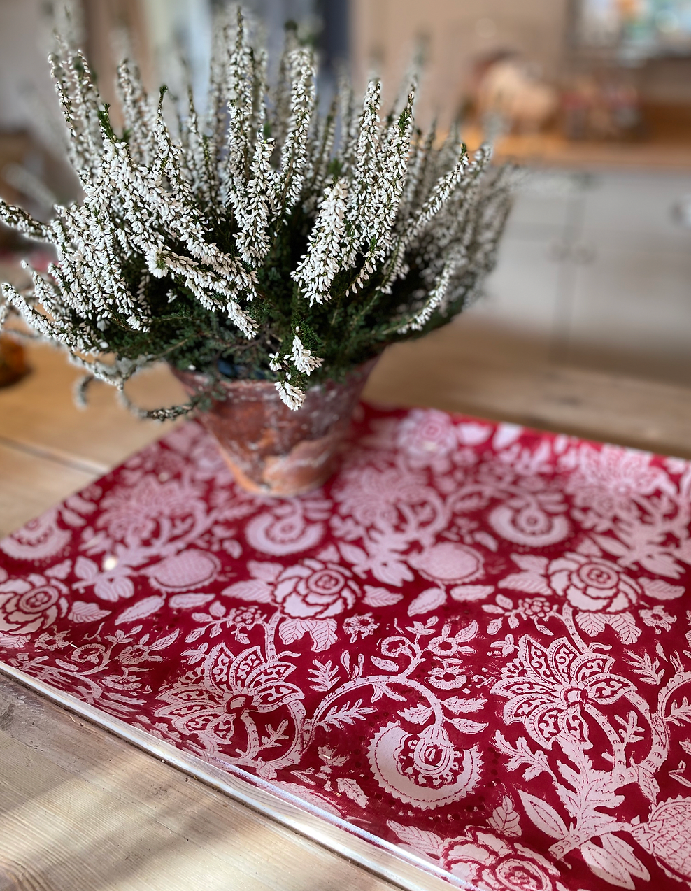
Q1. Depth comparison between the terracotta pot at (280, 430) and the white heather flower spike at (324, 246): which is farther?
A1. terracotta pot

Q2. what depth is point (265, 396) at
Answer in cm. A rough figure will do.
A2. 66

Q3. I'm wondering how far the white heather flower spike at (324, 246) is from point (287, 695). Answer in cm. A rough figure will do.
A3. 27

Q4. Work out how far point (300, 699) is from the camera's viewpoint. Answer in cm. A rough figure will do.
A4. 57

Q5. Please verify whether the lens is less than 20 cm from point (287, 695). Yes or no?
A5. No.

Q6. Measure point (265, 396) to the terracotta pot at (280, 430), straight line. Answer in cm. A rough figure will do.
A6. 4

